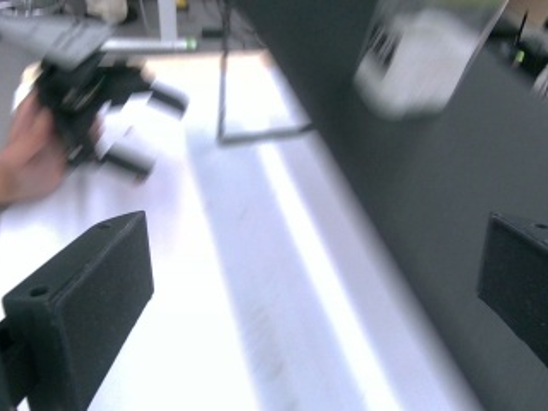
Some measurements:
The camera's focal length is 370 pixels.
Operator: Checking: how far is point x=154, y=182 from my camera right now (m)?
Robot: I'd say 0.436 metres.
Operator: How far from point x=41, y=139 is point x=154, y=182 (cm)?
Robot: Estimated: 12.1 centimetres.
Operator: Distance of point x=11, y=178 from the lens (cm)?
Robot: Looks like 35.4 centimetres.
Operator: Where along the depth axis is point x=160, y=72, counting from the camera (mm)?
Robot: It's roughly 584 millimetres from the lens.
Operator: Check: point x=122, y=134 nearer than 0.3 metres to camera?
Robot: Nope.
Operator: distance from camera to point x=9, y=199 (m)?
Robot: Estimated at 0.364 metres.
